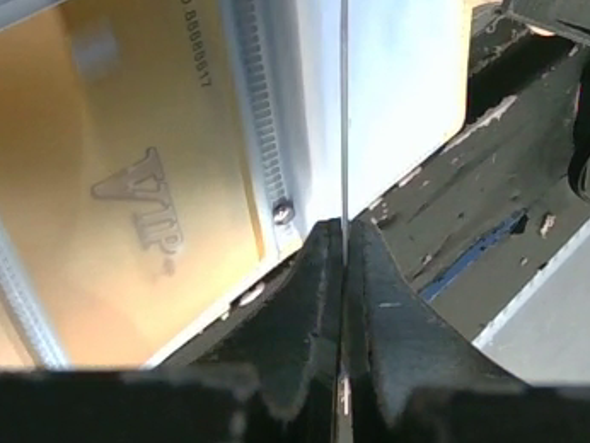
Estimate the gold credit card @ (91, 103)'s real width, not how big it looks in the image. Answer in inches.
around 2.2 in
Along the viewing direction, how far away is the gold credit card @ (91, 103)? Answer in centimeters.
around 14.2 cm
